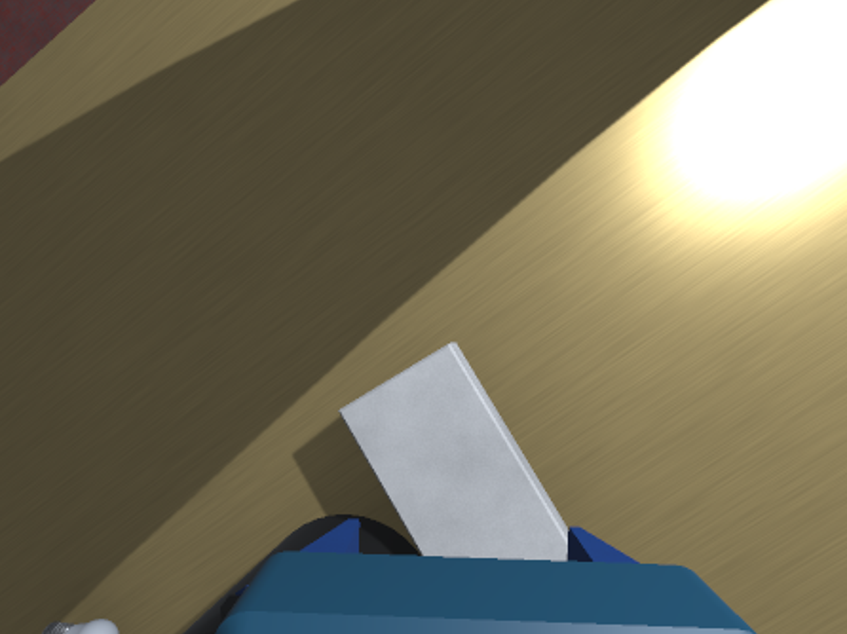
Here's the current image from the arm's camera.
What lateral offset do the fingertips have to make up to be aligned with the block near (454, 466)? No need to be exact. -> Left by 1 mm.
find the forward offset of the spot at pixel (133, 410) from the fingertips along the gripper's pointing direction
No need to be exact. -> 91 mm.
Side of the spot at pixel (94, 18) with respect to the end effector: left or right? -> Left.
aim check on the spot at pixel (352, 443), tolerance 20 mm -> No.
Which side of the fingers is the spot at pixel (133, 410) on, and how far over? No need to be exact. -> Left by 157 mm.
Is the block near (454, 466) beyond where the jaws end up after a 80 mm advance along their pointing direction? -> No.
